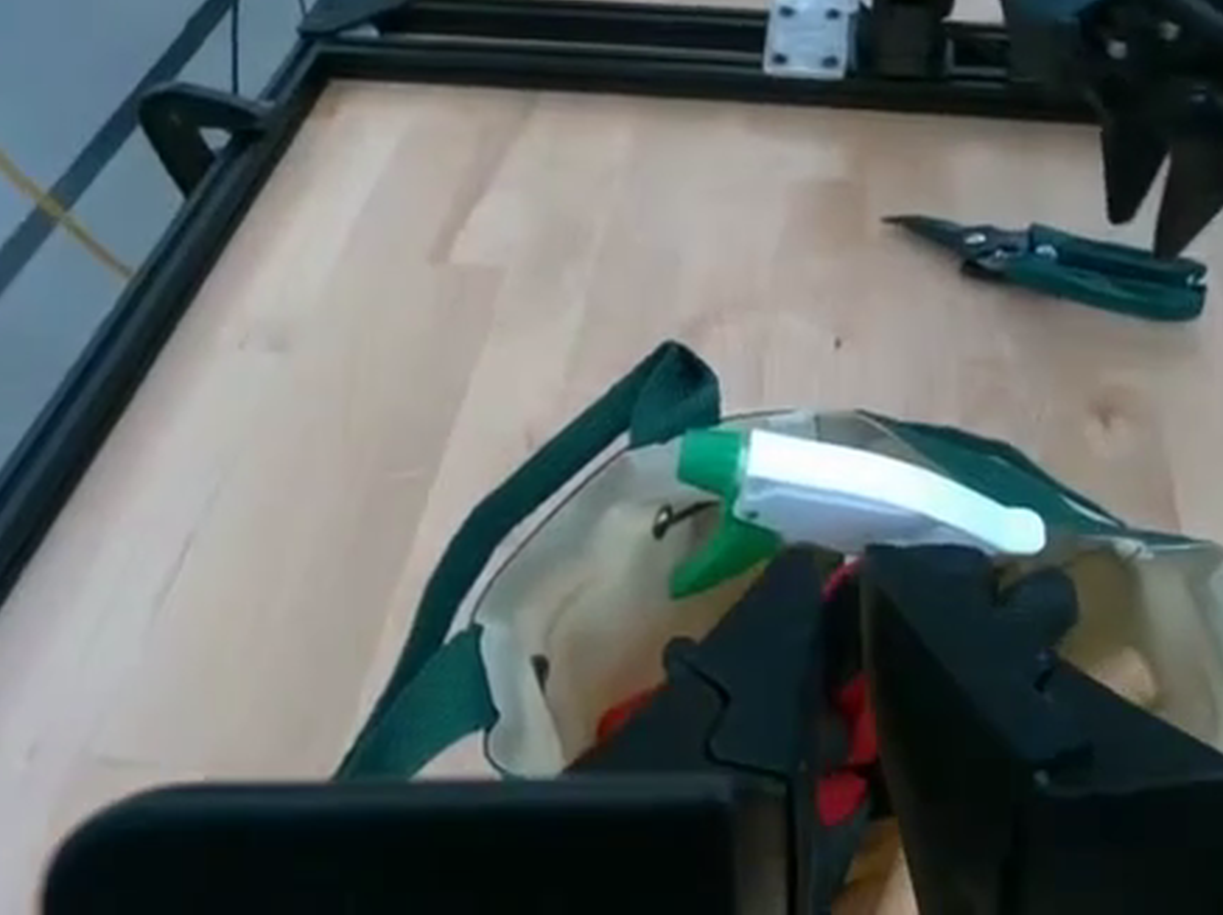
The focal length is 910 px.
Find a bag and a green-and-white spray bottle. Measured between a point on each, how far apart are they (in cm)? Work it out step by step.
Bag: pixel (1157, 600), depth ≈ 23.9 cm
Green-and-white spray bottle: pixel (868, 499), depth ≈ 21.7 cm
Offset across the image ≈ 8.4 cm
Depth offset = 23.9 − 21.7 = 2.2 cm
Total distance = √(offset across the image² + depth offset²) = √(8.4² + 2.2²) = 8.7 cm
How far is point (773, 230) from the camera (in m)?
0.500
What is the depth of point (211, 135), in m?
0.533
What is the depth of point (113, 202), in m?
1.778
